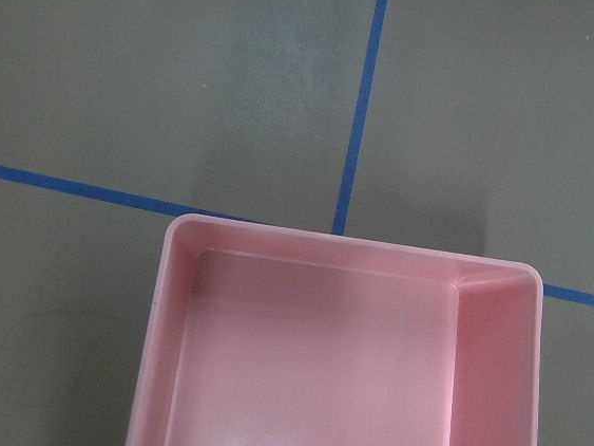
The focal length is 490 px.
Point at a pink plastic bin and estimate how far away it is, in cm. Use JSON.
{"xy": [305, 347], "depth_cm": 39.0}
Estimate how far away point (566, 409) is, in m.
0.418
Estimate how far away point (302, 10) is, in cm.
44.3
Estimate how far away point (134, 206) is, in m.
0.391
